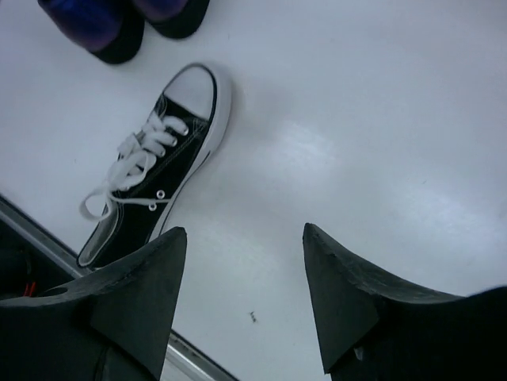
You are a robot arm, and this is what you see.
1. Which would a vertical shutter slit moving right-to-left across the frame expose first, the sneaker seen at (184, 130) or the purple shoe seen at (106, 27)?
The sneaker.
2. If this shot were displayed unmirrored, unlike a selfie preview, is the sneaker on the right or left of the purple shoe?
Right.
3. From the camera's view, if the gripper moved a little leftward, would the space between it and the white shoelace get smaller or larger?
Smaller.
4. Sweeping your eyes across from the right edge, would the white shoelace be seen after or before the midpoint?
After.
